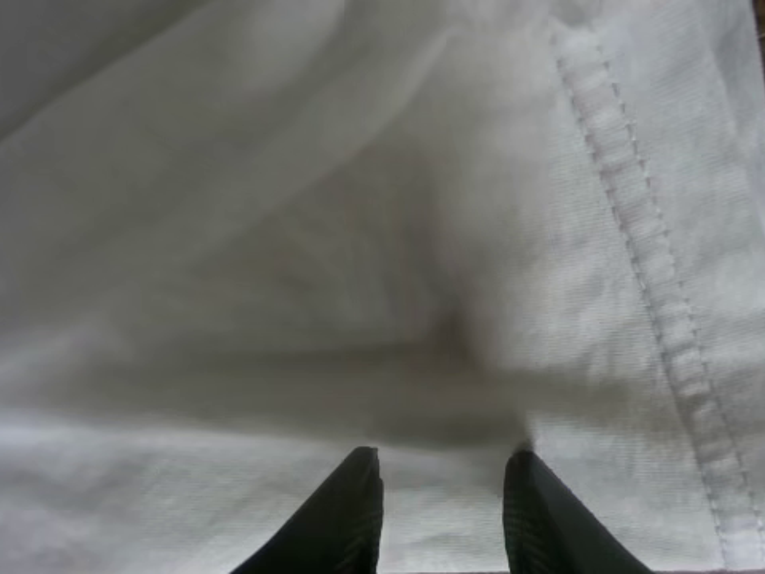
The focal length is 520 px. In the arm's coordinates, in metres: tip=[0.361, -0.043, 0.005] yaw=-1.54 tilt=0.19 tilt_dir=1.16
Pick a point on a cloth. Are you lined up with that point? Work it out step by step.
Cloth: pixel (384, 224)
Spot straight below the gripper: (452, 432)
Offset right in the image ≈ -0.014 m
Offset up in the image ≈ 0.042 m
Image right, in the arm's axes = (cos(yaw), sin(yaw)) = (cos(-1.54), sin(-1.54)) = (0.031, -1.000)
Image up, in the arm's axes = (-sin(yaw), cos(yaw)) = (1.000, 0.031)
Move = offset right · image right + offset up · image up = -0.014 · (0.031, -1.000) + 0.042 · (1.000, 0.031) = (0.042, 0.015) m
Target = tip + move = (0.361, -0.043) + (0.042, 0.015) = (0.403, -0.028) m
Length of the move = √(0.042² + 0.015²) = 0.045 m
Lined up (within 0.02 m)? 0.045 ≥ 0.02, so no
